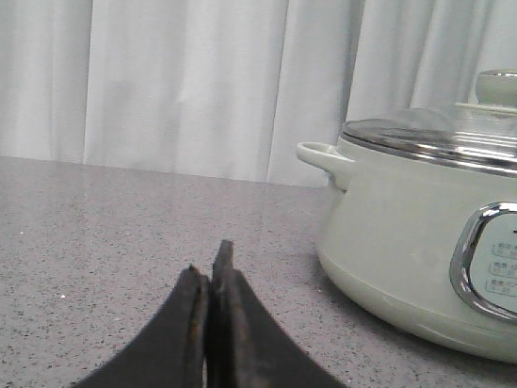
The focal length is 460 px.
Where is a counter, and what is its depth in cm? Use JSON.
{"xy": [56, 265], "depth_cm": 40.5}
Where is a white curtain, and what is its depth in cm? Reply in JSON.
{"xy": [150, 75], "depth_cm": 74.6}
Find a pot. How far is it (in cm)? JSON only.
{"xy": [428, 247], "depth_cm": 30.0}
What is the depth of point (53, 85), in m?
0.75
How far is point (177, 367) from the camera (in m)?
0.07
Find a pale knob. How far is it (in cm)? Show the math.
Pixel: (498, 87)
Opposite edges: (495, 70), (495, 105)
Size in the image = 105 - 70 = 35 px
Real size ≈ 2.7 cm
Distance = focal length * real size / size in the image = 460 * 2.7 / 35 = 35.5 cm
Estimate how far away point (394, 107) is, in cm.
75.9
